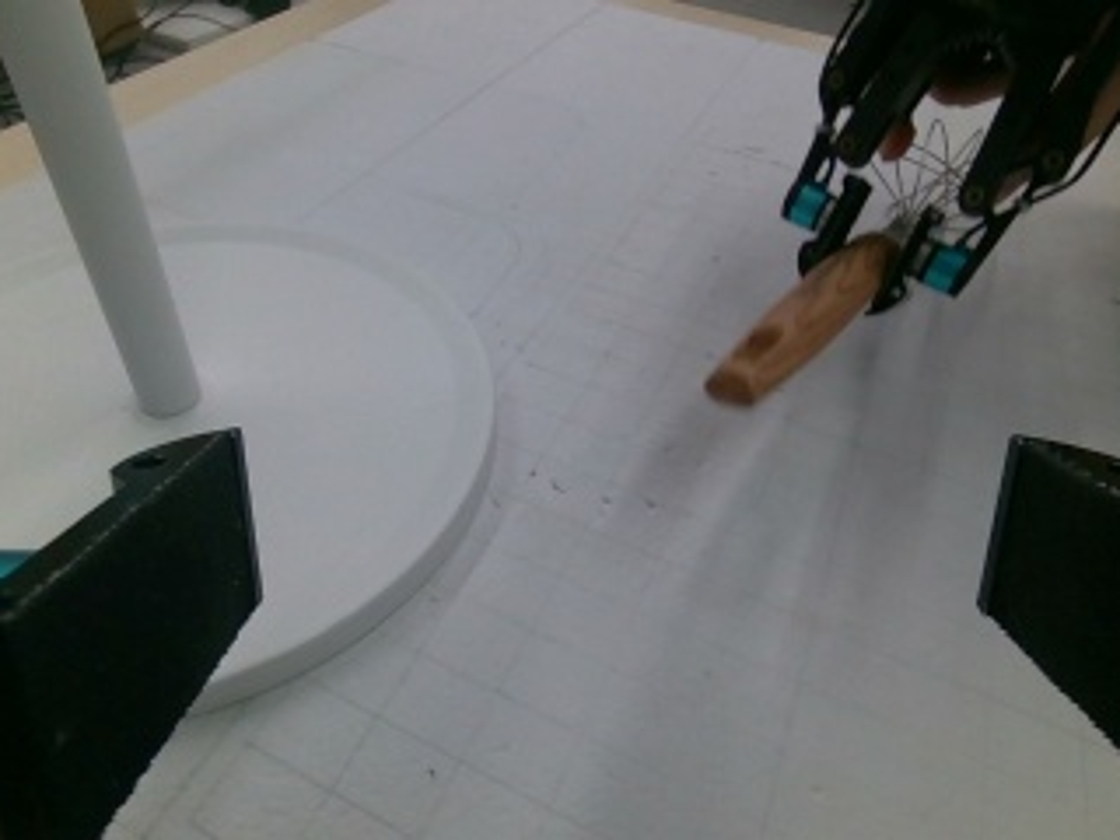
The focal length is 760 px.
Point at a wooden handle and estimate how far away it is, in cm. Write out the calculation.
Pixel: (813, 313)
Edge pixels: (782, 299), (829, 346)
Apparent span = sqrt((829 - 782)^2 + (346 - 299)^2) = 66 px
Actual span: about 2.1 cm
Distance = focal length * actual span / apparent span = 760 * 2.1 / 66 = 24.2 cm
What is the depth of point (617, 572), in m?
0.226
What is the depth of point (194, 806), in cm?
17.2
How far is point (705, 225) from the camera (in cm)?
37.0
